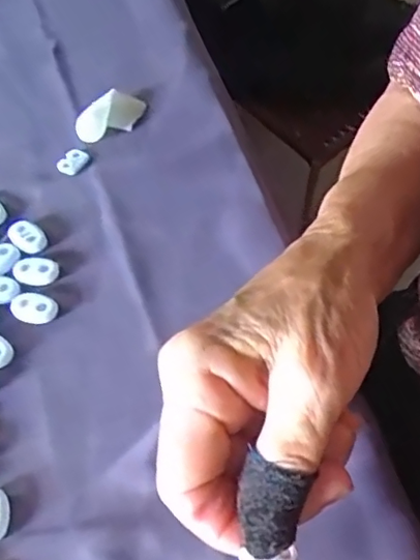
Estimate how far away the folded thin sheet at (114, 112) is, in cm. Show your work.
Edges: (81, 140), (140, 99)
True size ~ 4.4 cm
Apparent size = sqrt((140 - 81)**2 + (140 - 99)**2) = 72 px
Focal length ~ 580 px
Distance from the camera = focal length * true size / apparent size = 580 * 4.4 / 72 = 35.4 cm
